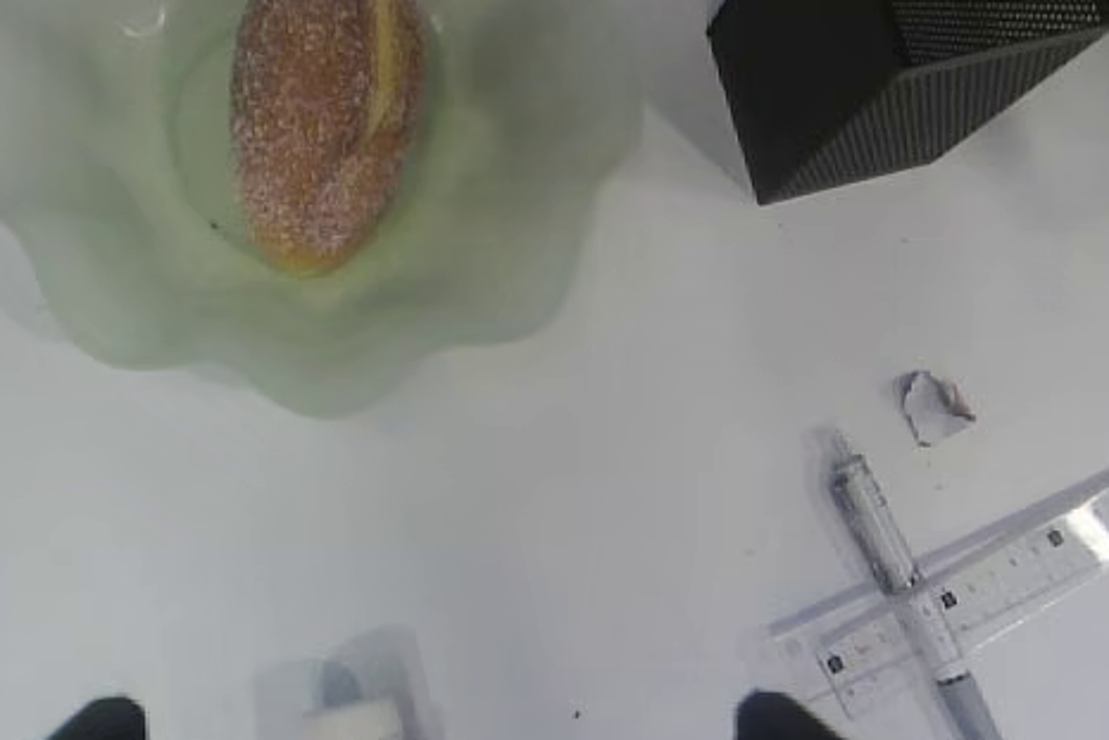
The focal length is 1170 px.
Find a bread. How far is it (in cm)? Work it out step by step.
Pixel: (329, 67)
Edge pixels: (232, 107), (420, 107)
Span in the image = 420 - 232 = 188 px
True span ≈ 5.9 cm
Distance = focal length · true span / span in the image = 1170 · 5.9 / 188 = 36.7 cm
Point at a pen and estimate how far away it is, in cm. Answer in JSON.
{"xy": [857, 496], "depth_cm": 41.7}
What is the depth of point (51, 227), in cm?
36.6
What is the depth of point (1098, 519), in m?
0.43
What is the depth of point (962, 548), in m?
0.43
